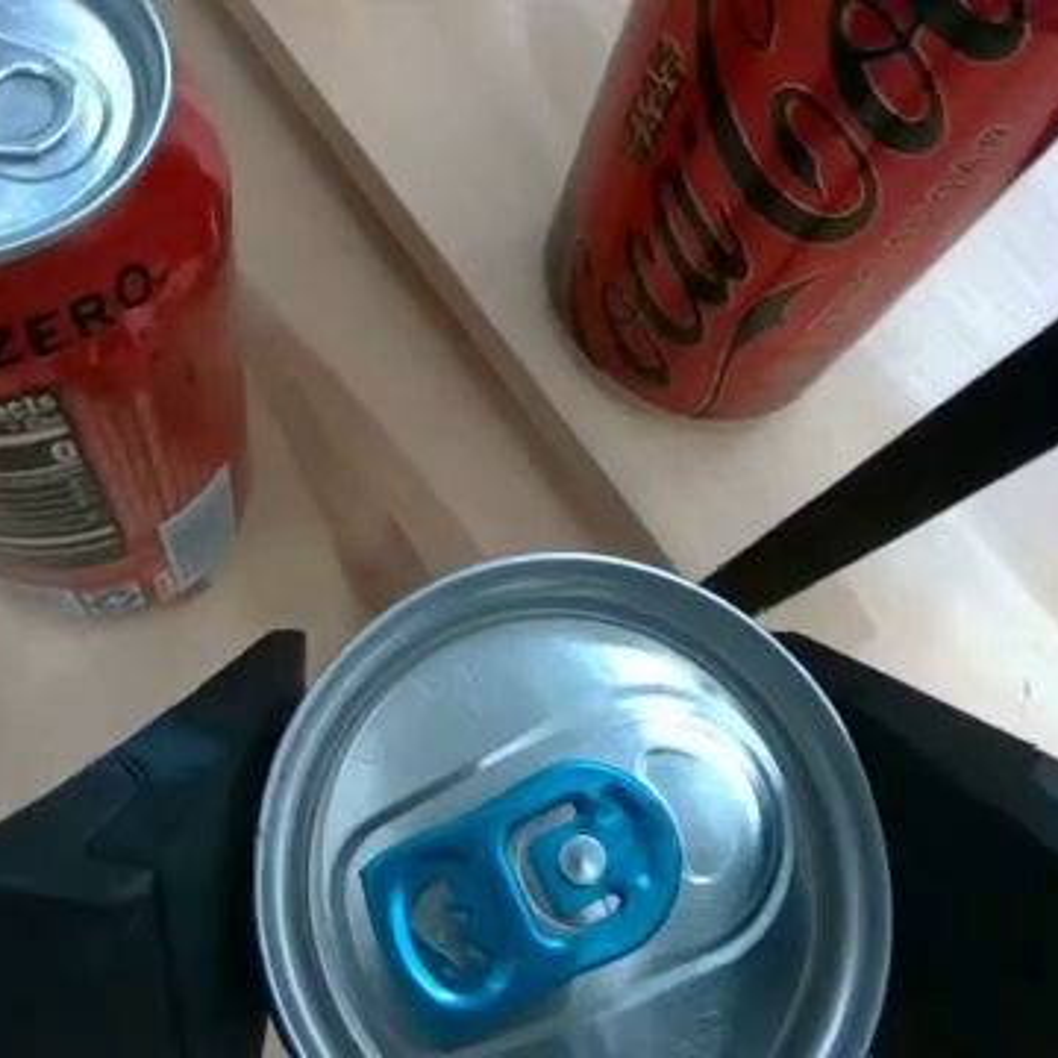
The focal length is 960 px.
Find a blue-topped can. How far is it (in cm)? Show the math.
Location: (571, 880)
Edge pixels: (263, 806), (871, 806)
Size in the image = 871 − 263 = 608 px
Physical size ≈ 4.9 cm
Depth = focal length × physical size / size in the image = 960 × 4.9 / 608 = 7.7 cm
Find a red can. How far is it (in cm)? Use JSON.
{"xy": [818, 127], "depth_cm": 12.2}
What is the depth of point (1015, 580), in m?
0.249
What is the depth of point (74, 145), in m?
0.107
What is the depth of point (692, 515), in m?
0.188
